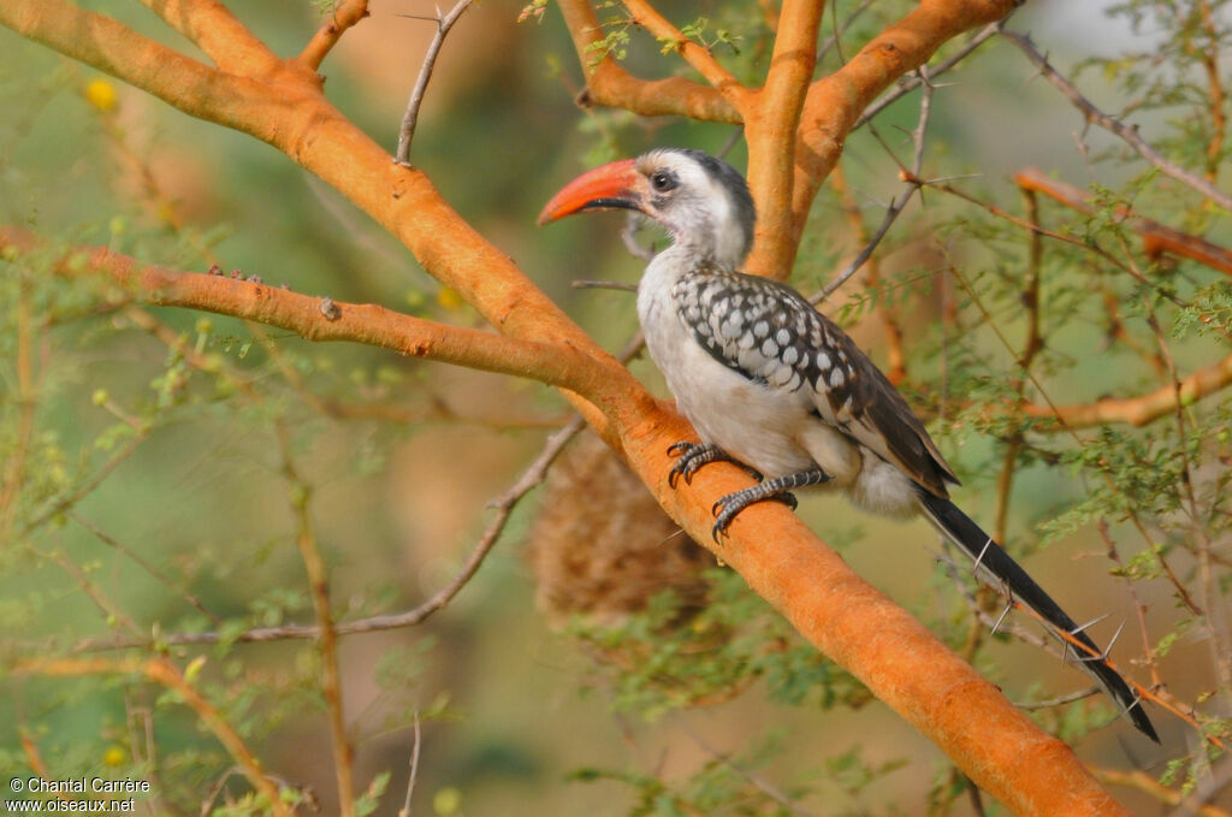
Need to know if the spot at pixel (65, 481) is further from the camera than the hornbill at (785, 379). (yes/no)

No

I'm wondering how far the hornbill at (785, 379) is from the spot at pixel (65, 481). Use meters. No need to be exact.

0.32 m

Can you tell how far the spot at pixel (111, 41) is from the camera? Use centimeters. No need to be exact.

82 cm

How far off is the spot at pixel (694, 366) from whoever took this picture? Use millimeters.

855 mm

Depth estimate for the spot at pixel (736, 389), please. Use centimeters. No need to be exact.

84 cm

